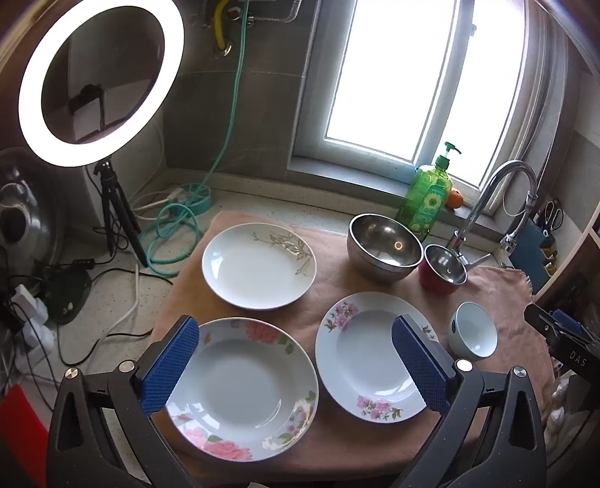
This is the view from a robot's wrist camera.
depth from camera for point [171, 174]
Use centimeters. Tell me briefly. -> Roughly 53.2 centimeters from the viewpoint.
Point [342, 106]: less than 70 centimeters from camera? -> Yes.
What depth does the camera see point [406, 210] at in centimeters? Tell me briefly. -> Roughly 48.5 centimeters.
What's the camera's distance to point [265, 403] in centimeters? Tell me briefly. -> Roughly 21.2 centimeters from the viewpoint.
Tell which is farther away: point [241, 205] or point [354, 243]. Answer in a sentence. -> I think point [241, 205].
